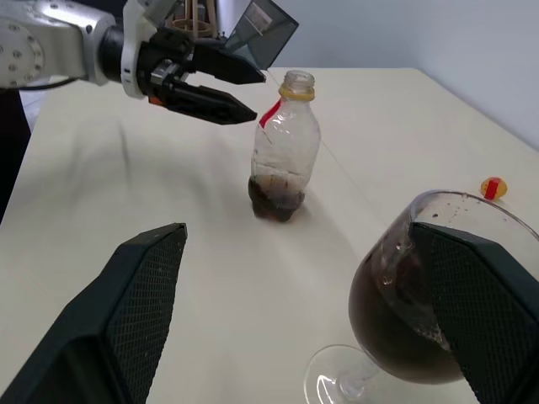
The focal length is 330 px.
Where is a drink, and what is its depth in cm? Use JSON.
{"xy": [275, 198], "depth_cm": 34.3}
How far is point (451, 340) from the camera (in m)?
0.082
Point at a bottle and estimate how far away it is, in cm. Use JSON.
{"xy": [287, 138], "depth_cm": 30.1}
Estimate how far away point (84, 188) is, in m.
0.367
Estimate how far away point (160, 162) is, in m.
0.411
